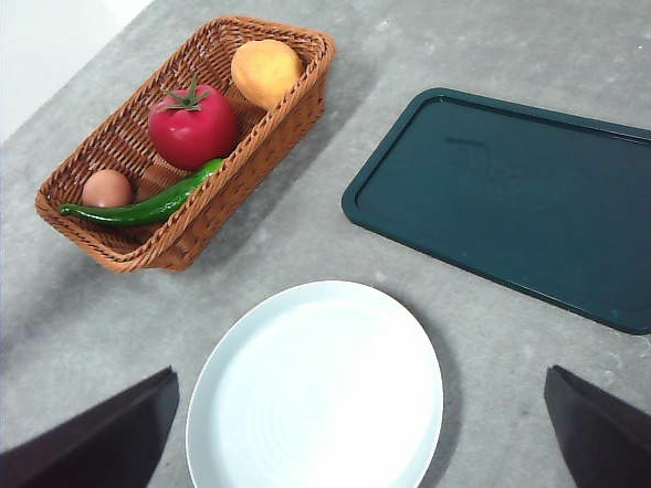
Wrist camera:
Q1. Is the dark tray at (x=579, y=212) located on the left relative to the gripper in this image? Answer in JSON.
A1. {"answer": false}

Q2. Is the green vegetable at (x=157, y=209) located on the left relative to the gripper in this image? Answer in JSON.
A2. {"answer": true}

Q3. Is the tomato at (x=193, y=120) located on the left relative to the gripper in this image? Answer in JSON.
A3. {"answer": true}

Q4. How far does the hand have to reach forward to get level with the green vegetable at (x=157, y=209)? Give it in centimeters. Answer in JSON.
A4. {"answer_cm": 34.2}

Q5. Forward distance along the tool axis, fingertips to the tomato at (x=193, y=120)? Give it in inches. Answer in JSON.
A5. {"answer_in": 14.5}

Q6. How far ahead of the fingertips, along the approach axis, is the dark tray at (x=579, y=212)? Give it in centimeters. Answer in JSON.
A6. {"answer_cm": 25.2}

